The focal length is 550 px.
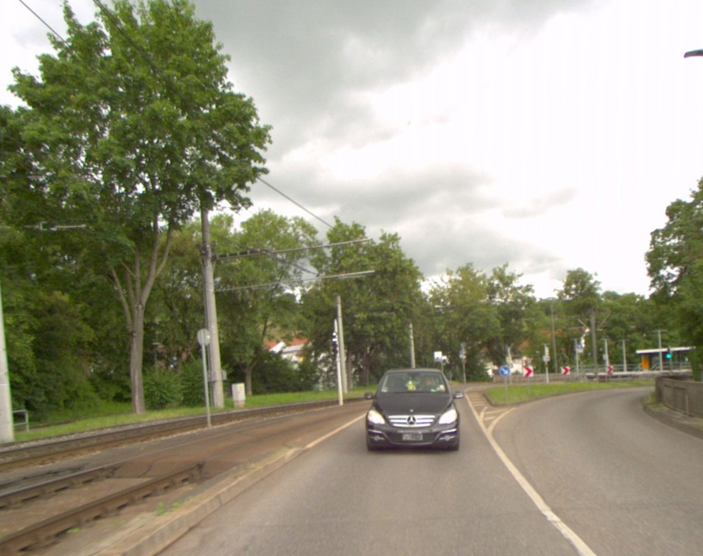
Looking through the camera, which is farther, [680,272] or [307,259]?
[307,259]

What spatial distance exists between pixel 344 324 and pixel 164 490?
34.3 m

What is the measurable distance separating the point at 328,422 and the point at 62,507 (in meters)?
9.89

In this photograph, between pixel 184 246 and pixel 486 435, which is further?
pixel 184 246

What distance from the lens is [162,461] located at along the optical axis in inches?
387

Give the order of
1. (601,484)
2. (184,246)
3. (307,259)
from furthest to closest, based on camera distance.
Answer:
(307,259) → (184,246) → (601,484)

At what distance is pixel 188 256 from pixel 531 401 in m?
22.2

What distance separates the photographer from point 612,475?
8322 mm

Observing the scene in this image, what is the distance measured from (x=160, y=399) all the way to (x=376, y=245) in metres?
23.0

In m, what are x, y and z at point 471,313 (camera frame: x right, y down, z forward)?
(14.09, 4.32, 63.57)

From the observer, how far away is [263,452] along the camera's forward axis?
10544 mm

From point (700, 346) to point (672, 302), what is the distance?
11.5 feet

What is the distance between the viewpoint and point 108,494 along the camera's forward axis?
7.94m

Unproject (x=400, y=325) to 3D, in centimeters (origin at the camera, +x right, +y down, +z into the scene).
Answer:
(405, 393, 4413)

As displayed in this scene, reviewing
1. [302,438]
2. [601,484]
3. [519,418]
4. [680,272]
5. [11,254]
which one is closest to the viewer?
[601,484]

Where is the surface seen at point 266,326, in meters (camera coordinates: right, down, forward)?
(-6.64, 4.13, 45.08)

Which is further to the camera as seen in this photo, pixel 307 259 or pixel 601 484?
pixel 307 259

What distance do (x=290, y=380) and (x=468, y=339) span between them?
91.9 feet

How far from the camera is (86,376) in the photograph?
93.1ft

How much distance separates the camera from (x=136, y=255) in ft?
79.6

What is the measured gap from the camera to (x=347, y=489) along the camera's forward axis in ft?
24.8

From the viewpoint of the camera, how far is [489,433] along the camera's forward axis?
566 inches

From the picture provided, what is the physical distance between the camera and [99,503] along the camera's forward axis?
7.27 metres
